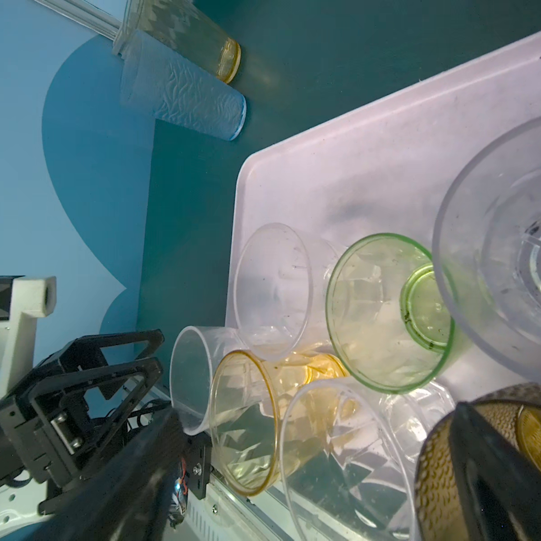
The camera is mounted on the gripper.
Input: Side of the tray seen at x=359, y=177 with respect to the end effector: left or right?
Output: Going by the photo, right.
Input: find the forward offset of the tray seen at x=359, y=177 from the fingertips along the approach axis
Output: 20.6 centimeters.
